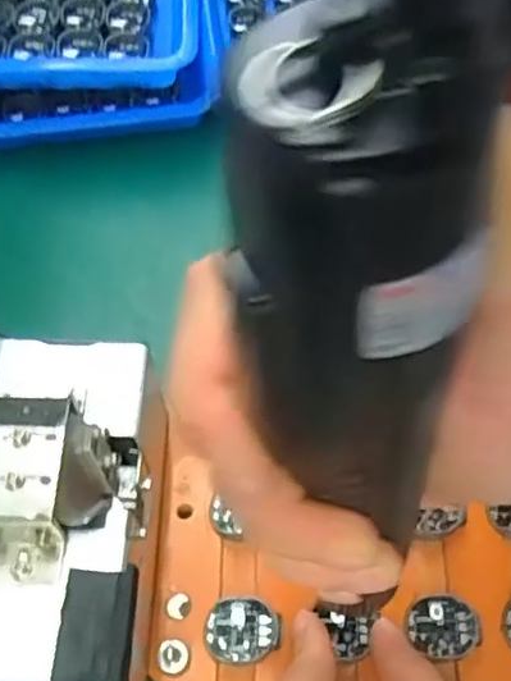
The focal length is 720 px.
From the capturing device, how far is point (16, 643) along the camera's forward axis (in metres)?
0.220

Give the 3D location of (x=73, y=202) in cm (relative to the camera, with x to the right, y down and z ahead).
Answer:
(-10.4, -7.8, 44.0)

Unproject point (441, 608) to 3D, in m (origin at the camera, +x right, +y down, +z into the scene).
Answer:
(0.076, 0.109, 0.279)

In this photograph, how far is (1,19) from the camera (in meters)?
0.443

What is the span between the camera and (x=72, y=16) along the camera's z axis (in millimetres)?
443

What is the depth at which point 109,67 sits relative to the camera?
1.357 ft

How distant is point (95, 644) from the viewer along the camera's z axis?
21.9 cm

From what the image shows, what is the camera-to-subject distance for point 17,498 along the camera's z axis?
8.83 inches

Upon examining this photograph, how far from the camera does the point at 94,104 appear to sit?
0.450 meters

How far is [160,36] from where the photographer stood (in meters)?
0.440

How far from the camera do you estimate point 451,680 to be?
0.874 feet
